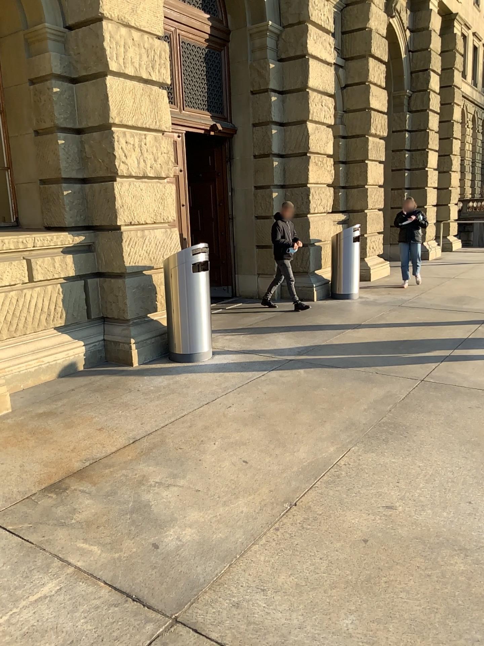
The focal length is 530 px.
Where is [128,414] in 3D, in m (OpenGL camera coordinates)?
(-0.94, -0.82, -4.47)

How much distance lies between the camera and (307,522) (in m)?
2.84

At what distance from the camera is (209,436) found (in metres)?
3.95

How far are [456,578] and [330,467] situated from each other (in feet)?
3.65

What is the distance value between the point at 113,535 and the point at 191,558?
0.47 m

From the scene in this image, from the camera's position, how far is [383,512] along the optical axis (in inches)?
114

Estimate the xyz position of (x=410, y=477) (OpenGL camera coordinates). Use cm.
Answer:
(103, -98, -325)

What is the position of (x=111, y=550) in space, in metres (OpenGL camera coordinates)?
(-0.65, -1.17, -2.66)

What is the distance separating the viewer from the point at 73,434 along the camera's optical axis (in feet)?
13.4

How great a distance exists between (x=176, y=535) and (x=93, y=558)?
42cm

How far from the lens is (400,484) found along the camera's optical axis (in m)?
3.17

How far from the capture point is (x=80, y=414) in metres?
4.53

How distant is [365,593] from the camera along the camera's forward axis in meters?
2.34

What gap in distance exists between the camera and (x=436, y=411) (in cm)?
417

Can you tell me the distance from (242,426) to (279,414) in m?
0.38

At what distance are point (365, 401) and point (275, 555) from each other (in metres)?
2.13

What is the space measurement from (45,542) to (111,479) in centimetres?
67

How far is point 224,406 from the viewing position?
4543mm
